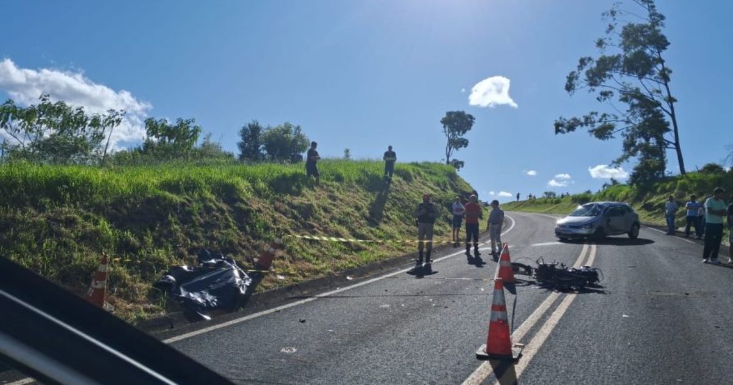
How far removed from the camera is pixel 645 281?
1078 cm

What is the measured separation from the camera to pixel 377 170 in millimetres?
27750

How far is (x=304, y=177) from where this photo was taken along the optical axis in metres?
19.7

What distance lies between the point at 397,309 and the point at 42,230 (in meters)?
5.87

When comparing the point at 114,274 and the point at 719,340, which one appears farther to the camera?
the point at 114,274

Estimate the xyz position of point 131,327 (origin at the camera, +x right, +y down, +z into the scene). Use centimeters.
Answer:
(-66, 38, 158)

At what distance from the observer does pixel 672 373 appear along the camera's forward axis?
5160 millimetres

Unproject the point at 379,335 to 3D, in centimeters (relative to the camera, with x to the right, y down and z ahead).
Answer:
(15, 167, 659)

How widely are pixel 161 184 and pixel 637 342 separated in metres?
10.3

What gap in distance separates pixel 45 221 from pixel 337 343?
602 centimetres

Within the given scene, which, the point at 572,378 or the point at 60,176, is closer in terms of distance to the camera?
the point at 572,378

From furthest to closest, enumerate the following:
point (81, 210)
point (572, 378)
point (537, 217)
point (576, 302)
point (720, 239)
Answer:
1. point (537, 217)
2. point (720, 239)
3. point (81, 210)
4. point (576, 302)
5. point (572, 378)

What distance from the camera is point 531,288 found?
9.90 meters

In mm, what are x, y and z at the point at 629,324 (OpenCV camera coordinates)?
(3335, 1670, 7129)

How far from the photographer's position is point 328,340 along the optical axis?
632 centimetres

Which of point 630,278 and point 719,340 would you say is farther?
point 630,278

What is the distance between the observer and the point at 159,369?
1467 millimetres

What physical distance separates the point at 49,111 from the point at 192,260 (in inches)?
1412

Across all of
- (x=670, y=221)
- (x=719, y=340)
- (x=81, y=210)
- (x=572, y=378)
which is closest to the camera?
(x=572, y=378)

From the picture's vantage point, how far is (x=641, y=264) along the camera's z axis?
44.4ft

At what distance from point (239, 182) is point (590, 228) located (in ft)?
41.6

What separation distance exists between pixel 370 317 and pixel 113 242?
492 centimetres

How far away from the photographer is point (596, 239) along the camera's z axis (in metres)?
21.2
